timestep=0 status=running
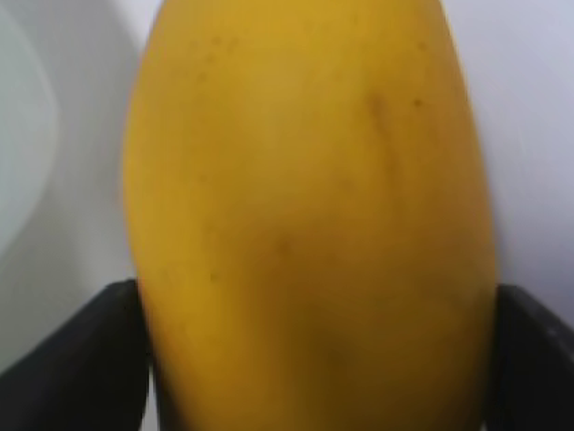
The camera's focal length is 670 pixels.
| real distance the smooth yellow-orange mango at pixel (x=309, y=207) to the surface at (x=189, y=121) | 2.1cm. |
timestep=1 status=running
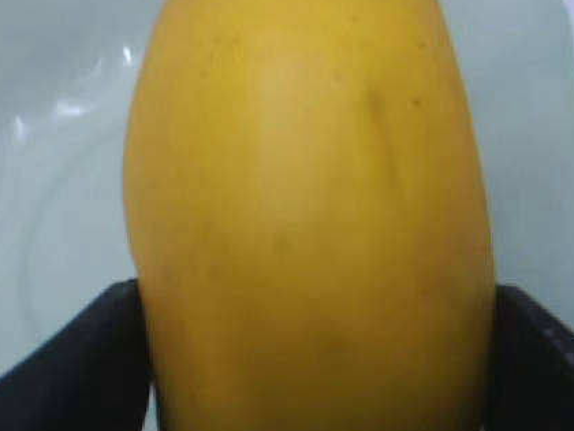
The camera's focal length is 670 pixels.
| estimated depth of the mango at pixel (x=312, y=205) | 8.3cm. |
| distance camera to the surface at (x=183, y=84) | 9.0cm. |
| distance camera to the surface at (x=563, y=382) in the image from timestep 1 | 8.7cm. |
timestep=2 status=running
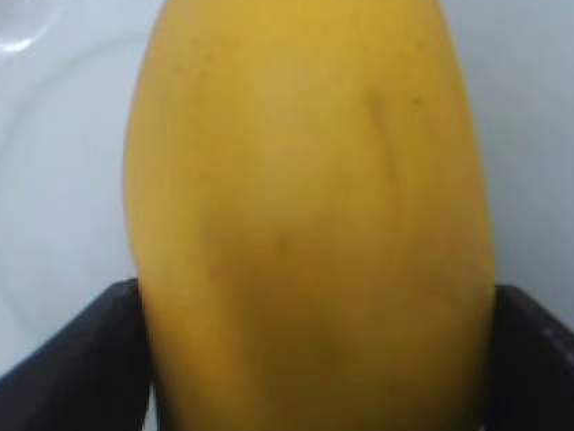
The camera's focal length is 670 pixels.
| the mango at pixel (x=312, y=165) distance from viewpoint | 8.5cm. |
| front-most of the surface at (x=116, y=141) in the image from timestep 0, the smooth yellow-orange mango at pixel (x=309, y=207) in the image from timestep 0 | The smooth yellow-orange mango at pixel (x=309, y=207) in the image from timestep 0. |
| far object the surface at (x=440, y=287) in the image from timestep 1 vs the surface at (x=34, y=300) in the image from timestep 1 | The surface at (x=34, y=300) in the image from timestep 1. |
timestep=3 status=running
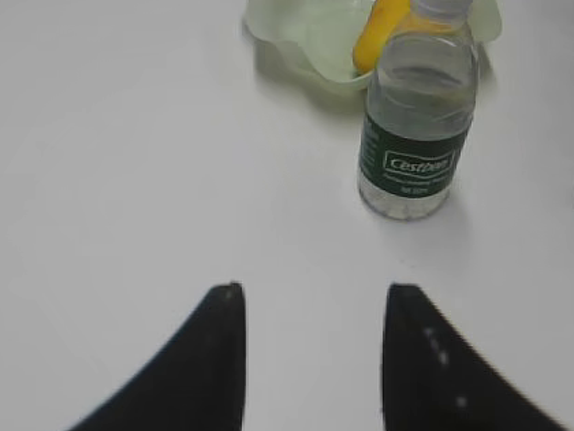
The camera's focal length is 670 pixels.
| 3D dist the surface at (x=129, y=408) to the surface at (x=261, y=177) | 38.3cm. |
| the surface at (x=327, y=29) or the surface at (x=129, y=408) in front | The surface at (x=129, y=408). |
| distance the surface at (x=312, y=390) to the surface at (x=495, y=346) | 10.8cm. |
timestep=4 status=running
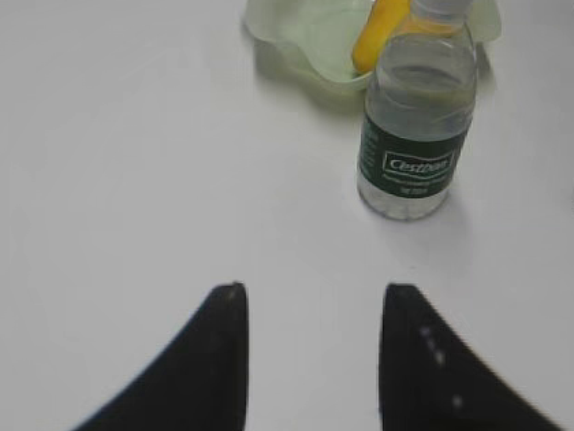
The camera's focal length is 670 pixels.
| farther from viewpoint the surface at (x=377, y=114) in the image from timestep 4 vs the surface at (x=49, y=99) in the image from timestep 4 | The surface at (x=49, y=99) in the image from timestep 4. |
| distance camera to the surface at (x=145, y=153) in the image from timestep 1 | 9.6cm. |
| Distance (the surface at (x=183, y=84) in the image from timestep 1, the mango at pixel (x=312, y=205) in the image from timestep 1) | 2.5cm. |
